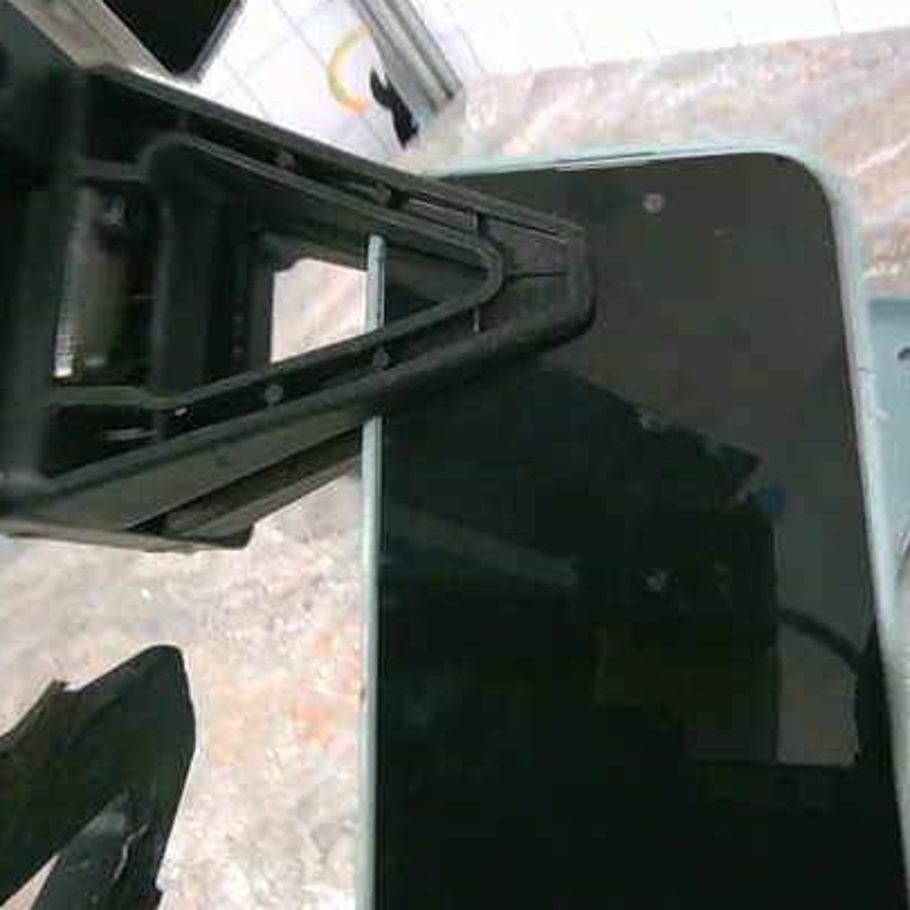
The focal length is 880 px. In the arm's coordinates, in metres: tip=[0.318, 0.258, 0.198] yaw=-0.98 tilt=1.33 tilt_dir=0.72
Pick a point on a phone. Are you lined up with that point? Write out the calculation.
Phone: at (621, 508)
Spot straight below the gripper: (682, 790)
Error right in the image ≈ 0.003 m
Error up in the image ≈ 0.031 m
Image right, in the arm's axes = (cos(yaw), sin(yaw)) = (cos(-0.98), sin(-0.98)) = (0.557, -0.830)
Image up, in the arm's axes = (-sin(yaw), cos(yaw)) = (0.830, 0.557)
Move = error right * image right + error up * image up = 0.003 * (0.557, -0.830) + 0.031 * (0.830, 0.557) = (0.027, 0.015) m
New position = tip + move = (0.318, 0.258) + (0.027, 0.015) = (0.345, 0.273) m
Length of the move = sqrt(0.027^2 + 0.015^2) = 0.031 m
Lined up (within 0.02 m)? 0.031 >= 0.02, so no
